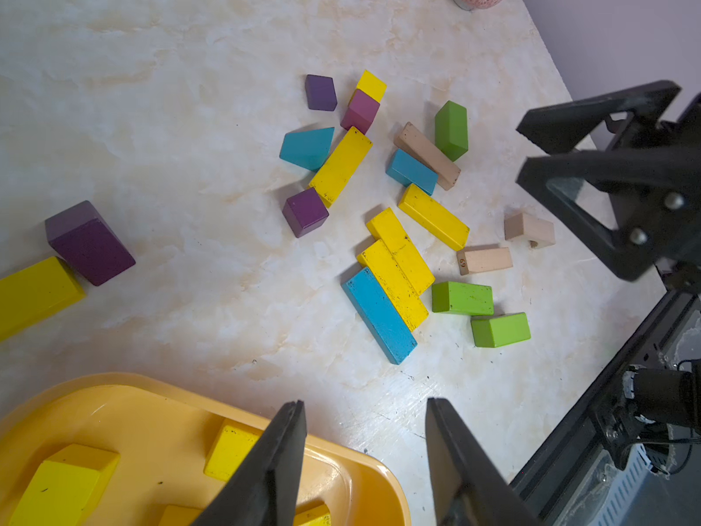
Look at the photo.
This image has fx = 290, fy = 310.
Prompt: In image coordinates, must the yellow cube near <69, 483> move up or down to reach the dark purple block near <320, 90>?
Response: up

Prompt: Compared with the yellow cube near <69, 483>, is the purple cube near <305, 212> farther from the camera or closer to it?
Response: farther

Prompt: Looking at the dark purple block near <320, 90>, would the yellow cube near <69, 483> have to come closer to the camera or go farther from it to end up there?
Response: farther

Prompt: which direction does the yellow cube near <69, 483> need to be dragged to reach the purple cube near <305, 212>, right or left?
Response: right

